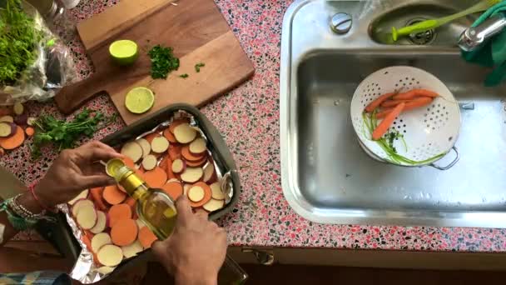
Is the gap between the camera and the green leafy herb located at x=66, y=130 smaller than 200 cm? yes
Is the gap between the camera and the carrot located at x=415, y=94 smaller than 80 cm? no
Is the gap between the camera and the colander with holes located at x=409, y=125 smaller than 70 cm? no
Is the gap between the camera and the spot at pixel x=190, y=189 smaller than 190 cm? yes
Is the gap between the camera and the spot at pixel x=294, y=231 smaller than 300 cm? yes
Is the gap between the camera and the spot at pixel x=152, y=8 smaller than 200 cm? yes
